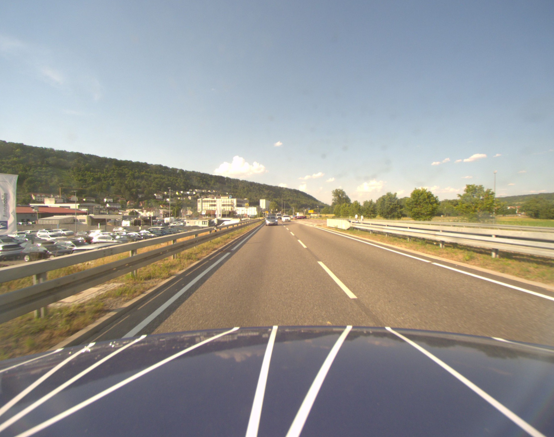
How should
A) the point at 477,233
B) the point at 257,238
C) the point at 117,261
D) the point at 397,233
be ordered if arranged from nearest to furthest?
the point at 117,261 < the point at 397,233 < the point at 257,238 < the point at 477,233

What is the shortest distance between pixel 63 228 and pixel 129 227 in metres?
18.8

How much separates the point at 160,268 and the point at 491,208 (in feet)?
154

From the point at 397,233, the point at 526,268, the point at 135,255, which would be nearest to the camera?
the point at 135,255

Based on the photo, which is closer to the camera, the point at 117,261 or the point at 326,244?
the point at 117,261

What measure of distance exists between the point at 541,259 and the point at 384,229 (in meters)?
7.53

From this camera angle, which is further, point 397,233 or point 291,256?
point 397,233

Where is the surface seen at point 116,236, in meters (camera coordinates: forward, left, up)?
(28.52, 20.96, -2.31)

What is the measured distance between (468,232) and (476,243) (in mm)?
22202

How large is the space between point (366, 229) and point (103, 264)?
13624mm

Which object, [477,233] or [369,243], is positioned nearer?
[369,243]

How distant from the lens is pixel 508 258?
226 inches

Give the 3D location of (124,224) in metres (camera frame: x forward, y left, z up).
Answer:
(59.60, 41.82, -1.56)

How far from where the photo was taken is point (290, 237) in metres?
17.4

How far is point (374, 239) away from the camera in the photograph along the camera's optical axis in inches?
528

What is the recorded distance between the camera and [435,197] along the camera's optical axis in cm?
5068

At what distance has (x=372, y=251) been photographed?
409 inches

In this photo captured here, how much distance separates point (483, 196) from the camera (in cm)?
3715

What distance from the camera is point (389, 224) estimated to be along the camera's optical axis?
42.5 m

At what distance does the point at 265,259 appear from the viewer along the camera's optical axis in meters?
8.02

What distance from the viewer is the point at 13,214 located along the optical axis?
14.4 m

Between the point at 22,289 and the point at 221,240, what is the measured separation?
10.1 meters

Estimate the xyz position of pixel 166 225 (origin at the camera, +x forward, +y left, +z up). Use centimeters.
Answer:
(4675, 2361, -153)
